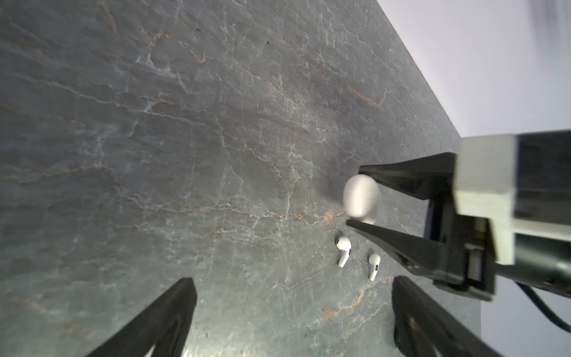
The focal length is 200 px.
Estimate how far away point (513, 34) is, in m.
0.368
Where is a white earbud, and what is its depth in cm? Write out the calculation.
Location: (343, 244)
Edges: (342, 237), (345, 262)
Apparent span = √((345 - 342)² + (262 - 237)²) = 25 px
Real span ≈ 2.8 cm
Depth = focal length × real span / apparent span = 200 × 2.8 / 25 = 22.4 cm
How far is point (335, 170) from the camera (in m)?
0.250
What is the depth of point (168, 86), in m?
0.149
